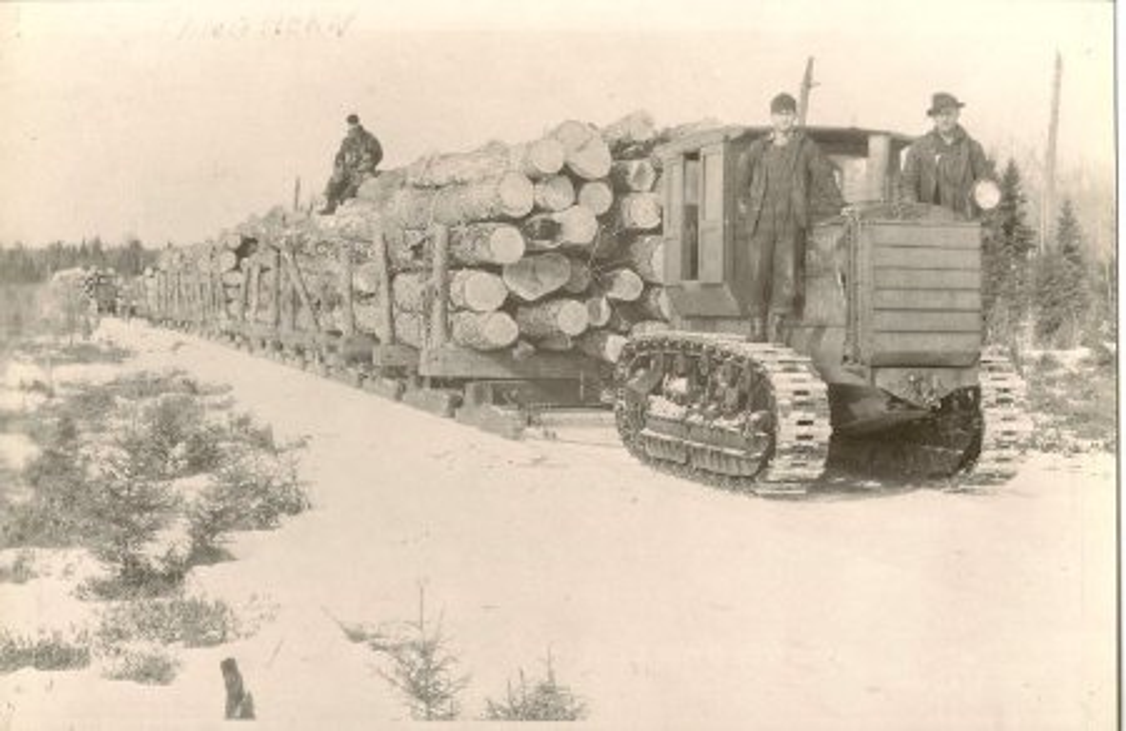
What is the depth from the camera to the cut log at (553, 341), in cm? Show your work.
Edges: (536, 343), (575, 343)
Real span across the view ≈ 34.9 cm
Span in the image = 575 − 536 = 39 px
Focal length ≈ 1310 px
Distance from the camera = focal length × real span / span in the image = 1310 × 34.9 / 39 = 1172.3 cm
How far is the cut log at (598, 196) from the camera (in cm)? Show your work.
Edges: (577, 198), (614, 198)
Real span across the view ≈ 31.4 cm
Span in the image = 614 − 577 = 37 px
Distance from the camera = focal length × real span / span in the image = 1310 × 31.4 / 37 = 1111.7 cm
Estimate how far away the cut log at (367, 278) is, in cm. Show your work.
Edges: (365, 262), (365, 295)
Real span across the view ≈ 35.1 cm
Span in the image = 295 − 262 = 33 px
Distance from the camera = focal length × real span / span in the image = 1310 × 35.1 / 33 = 1393.4 cm
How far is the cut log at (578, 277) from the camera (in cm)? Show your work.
Edges: (585, 261), (575, 294)
Real span across the view ≈ 30.6 cm
Span in the image = √((585 − 575)² + (294 − 261)²) = 34 px
Distance from the camera = focal length × real span / span in the image = 1310 × 30.6 / 34 = 1179.0 cm
